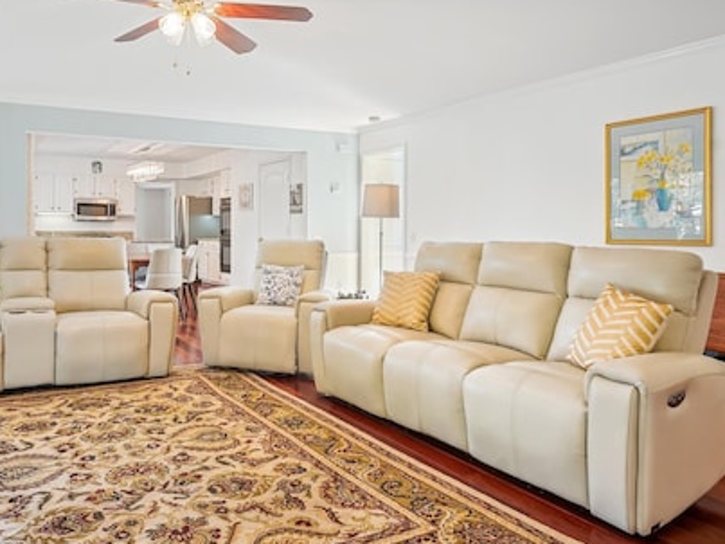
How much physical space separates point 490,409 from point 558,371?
13.4 inches

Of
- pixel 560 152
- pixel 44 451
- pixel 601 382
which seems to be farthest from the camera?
pixel 560 152

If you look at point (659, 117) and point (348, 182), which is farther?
point (348, 182)

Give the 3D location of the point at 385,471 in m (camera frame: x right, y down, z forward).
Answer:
(0.09, 0.88, 2.67)

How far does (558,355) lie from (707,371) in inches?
29.5

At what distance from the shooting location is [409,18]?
12.6 feet

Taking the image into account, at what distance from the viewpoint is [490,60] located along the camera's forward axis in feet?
15.1

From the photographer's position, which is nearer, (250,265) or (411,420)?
(411,420)

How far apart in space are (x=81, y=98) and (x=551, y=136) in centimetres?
442

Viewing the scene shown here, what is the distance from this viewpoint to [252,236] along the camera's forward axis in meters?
8.54

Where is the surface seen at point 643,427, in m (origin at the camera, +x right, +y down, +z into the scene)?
(0.94, 0.52, 2.12)

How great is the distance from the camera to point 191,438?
294cm

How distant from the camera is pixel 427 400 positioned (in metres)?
2.95

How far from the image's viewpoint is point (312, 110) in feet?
20.3

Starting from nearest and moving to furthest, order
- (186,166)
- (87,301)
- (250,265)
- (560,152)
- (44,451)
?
1. (44,451)
2. (87,301)
3. (560,152)
4. (250,265)
5. (186,166)

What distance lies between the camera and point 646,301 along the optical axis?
8.81ft

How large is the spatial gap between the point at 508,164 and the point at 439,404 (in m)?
3.19

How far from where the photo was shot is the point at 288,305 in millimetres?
4511

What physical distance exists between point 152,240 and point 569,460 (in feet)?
30.8

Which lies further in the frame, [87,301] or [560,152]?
[560,152]

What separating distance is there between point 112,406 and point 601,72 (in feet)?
14.2

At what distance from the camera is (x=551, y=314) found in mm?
3152

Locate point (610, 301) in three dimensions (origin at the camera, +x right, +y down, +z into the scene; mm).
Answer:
(1114, 125, 2780)
